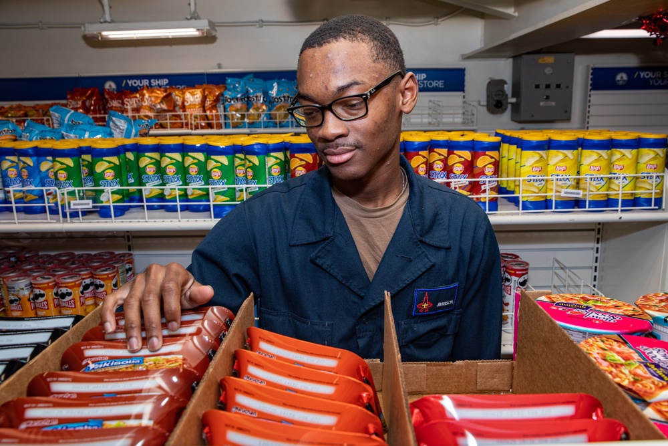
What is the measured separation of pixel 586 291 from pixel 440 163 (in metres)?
1.33

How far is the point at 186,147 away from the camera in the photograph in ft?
6.58

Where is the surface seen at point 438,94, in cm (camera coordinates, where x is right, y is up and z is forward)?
(88, 108, 381)

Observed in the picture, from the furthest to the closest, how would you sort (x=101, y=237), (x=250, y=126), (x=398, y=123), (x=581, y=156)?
(x=250, y=126), (x=101, y=237), (x=581, y=156), (x=398, y=123)

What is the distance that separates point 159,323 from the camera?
2.91 feet

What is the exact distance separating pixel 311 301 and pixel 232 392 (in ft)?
2.29

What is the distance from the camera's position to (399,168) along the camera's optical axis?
1539 millimetres

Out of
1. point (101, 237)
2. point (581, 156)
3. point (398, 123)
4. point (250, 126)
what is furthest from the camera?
point (250, 126)

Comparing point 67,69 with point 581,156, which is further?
point 67,69

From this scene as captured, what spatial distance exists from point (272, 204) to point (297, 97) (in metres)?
0.40

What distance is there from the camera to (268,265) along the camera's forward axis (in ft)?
4.78

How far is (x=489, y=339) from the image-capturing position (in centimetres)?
153

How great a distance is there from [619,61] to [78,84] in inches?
181

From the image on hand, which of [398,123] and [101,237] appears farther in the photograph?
[101,237]

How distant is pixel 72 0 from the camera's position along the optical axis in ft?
12.4

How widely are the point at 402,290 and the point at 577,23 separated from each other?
1.76 meters

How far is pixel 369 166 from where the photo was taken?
1281mm

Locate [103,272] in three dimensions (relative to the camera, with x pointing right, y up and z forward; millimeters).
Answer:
(-1092, -235, 2143)

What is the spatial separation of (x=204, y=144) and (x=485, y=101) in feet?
8.91

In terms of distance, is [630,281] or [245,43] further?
[245,43]

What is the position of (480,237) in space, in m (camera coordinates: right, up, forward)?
(0.48, -0.05, 1.49)

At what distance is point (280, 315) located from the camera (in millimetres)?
1461

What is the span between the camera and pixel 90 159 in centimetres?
203
